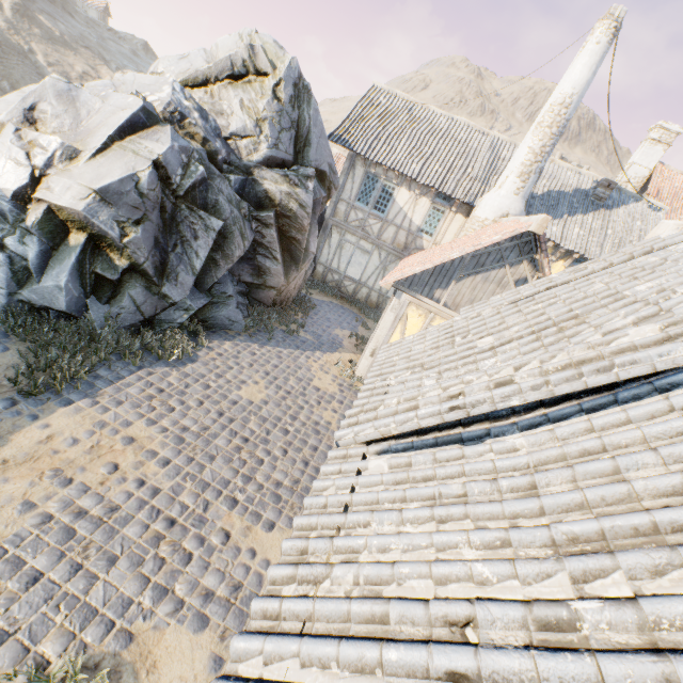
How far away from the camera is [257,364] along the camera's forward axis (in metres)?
8.95

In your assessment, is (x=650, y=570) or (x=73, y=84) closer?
(x=650, y=570)

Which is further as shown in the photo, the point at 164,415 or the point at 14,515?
the point at 164,415

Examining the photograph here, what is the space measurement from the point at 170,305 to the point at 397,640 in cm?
851

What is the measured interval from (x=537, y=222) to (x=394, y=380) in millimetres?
5388

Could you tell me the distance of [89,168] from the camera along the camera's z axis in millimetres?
7191

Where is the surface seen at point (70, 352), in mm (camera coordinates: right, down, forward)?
(-5053, 209, 6379)

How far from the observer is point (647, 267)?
3.60 m

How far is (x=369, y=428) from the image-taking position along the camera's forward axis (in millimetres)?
2955

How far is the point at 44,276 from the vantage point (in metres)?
7.04

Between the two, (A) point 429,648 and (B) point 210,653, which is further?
(B) point 210,653

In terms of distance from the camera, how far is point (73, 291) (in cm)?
720

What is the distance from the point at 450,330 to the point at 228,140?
8.76m

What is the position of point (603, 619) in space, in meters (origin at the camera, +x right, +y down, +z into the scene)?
(0.98, 1.04, 1.27)

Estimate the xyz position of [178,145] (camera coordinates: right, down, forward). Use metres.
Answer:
(-3.83, -4.61, 8.03)

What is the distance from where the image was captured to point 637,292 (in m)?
3.20

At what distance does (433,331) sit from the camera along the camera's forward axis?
16.2 feet

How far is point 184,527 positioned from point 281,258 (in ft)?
26.5

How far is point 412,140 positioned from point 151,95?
9.84m

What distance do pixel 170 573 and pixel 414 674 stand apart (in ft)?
13.9

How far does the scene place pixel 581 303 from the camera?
3.55m

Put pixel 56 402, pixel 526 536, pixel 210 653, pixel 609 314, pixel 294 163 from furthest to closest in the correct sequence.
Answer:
pixel 294 163
pixel 56 402
pixel 210 653
pixel 609 314
pixel 526 536

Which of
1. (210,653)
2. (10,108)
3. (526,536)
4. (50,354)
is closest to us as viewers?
(526,536)
